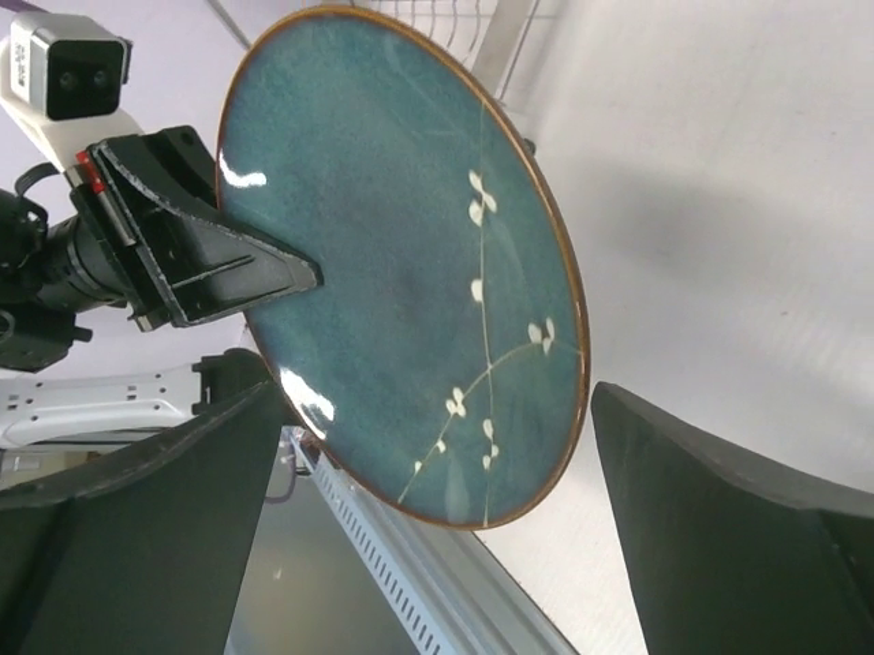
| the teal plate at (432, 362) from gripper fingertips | 73 millimeters |
